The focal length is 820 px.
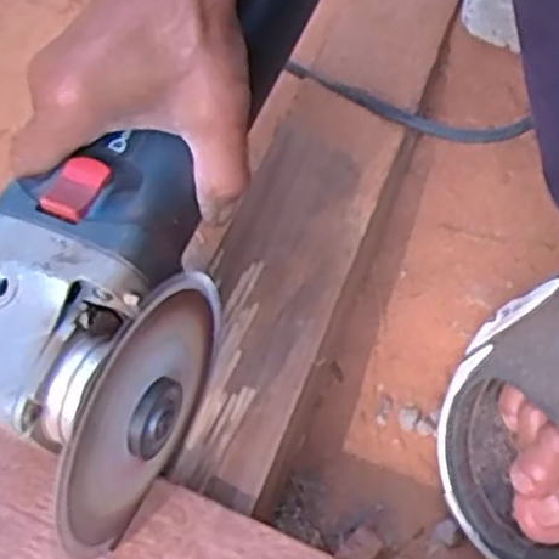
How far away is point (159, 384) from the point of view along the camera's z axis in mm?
290

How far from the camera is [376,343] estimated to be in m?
0.43

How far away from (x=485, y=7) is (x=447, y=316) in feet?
0.62

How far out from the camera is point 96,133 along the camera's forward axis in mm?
302

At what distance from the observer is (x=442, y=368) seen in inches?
16.43

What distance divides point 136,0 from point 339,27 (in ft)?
0.71

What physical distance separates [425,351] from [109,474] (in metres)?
0.19

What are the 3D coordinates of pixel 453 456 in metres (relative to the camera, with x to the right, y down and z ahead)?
(0.078, 0.079, 0.375)

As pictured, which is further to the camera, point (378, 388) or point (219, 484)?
point (378, 388)

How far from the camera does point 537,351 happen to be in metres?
0.38

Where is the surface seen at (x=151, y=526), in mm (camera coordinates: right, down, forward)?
(-48, 93, 312)

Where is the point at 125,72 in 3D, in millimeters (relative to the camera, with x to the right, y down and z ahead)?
(-55, -75, 290)

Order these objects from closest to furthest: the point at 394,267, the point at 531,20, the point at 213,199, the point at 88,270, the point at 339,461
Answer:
the point at 531,20 < the point at 88,270 < the point at 213,199 < the point at 339,461 < the point at 394,267

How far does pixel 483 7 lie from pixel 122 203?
0.28 m

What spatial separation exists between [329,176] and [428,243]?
7.3 centimetres

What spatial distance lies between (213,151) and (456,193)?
20.7cm

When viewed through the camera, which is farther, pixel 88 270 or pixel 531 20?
pixel 88 270

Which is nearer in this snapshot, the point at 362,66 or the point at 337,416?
the point at 337,416

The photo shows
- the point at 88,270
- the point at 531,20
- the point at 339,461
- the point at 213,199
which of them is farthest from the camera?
the point at 339,461

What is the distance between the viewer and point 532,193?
0.47 metres

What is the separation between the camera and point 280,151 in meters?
0.44

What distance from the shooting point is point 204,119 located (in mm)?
302

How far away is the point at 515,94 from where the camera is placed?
480mm
